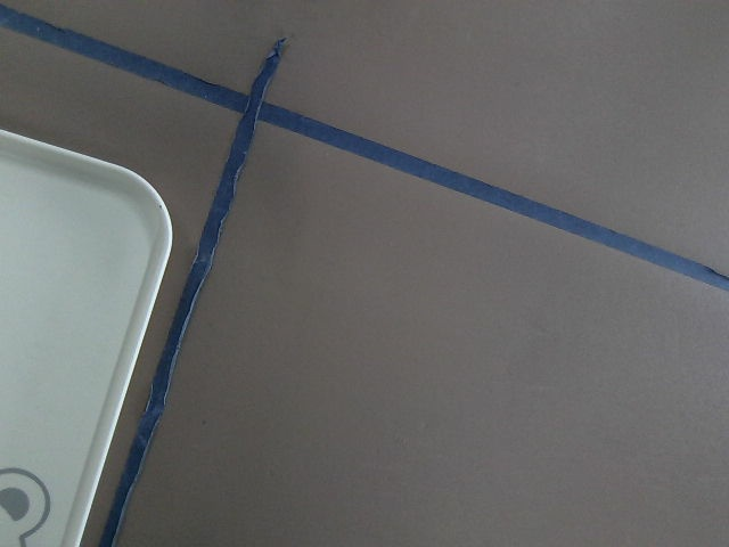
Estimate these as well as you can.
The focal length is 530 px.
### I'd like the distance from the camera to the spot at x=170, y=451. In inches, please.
~10.8 inches

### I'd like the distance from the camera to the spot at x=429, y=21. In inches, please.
~11.6 inches

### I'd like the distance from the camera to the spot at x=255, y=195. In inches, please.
~11.0 inches

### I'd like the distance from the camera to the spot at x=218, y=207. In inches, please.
~10.9 inches

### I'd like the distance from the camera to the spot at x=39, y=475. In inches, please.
~10.2 inches

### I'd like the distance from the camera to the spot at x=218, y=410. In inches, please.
~10.9 inches

